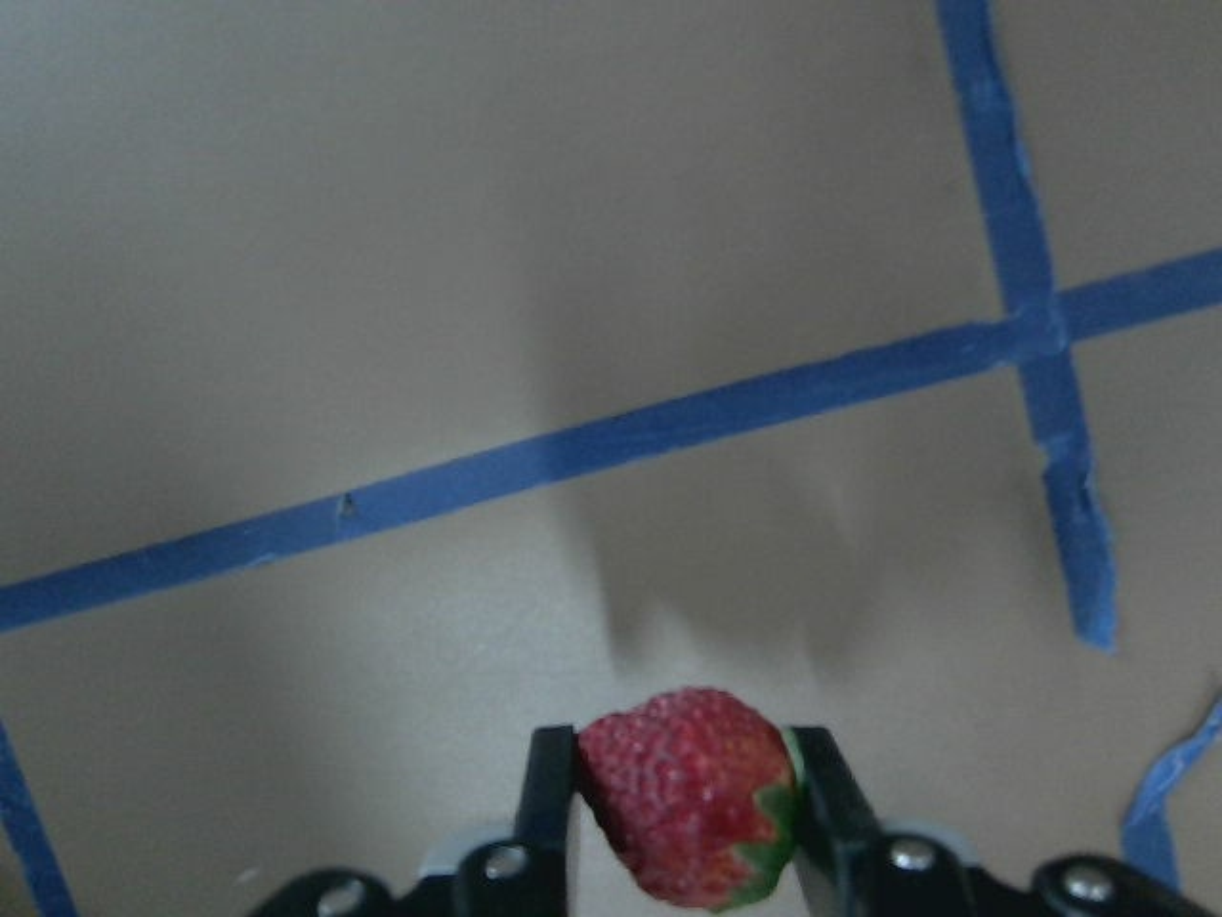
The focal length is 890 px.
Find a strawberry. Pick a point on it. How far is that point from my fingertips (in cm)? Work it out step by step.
Where the fingertips would meet: at (681, 780), depth ≈ 16.0 cm
Strawberry: at (684, 774), depth ≈ 12.9 cm
Ahead = object depth - fingertip depth = 12.9 - 16.0 = -3.1 cm
Right of the fingertips ≈ -0.2 cm
Down from the fingertips ≈ -1.2 cm
Straight-line distance = √(ahead² + right² + down²) = √((-3.1)² + (-0.2)² + (-1.2)²) = 3.3 cm
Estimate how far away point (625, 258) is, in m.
0.17
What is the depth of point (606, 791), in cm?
13.6
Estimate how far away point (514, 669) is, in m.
0.19
